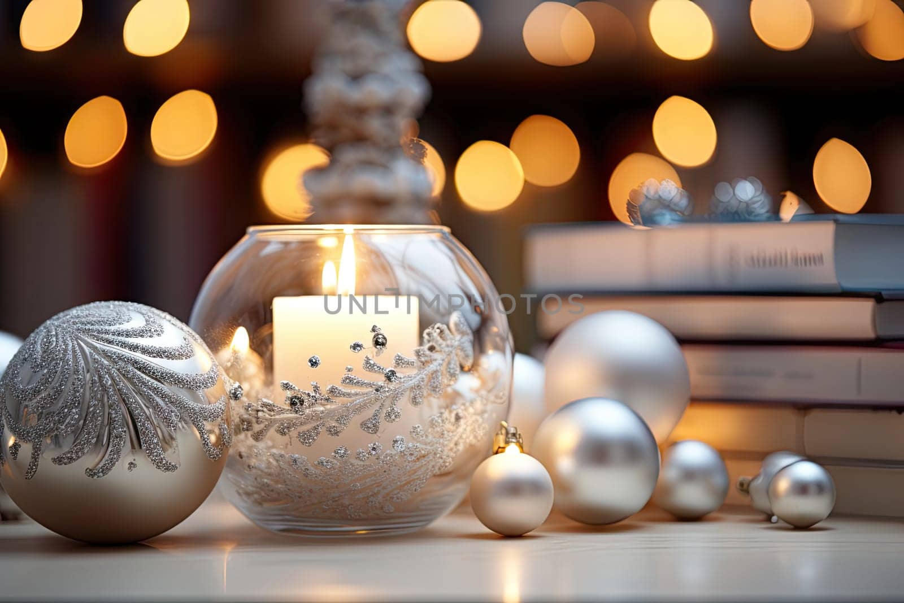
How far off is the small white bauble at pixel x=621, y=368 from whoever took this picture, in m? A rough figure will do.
Approximately 0.77 metres.
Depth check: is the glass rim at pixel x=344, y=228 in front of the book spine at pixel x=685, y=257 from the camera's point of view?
Yes.
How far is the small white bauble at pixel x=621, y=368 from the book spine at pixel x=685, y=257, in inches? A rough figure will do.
Approximately 3 inches.
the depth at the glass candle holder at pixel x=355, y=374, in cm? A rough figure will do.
Approximately 68 centimetres.
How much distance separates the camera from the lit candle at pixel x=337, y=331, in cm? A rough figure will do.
Approximately 68 centimetres.
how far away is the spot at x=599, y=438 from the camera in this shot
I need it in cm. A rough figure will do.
Approximately 70 centimetres.
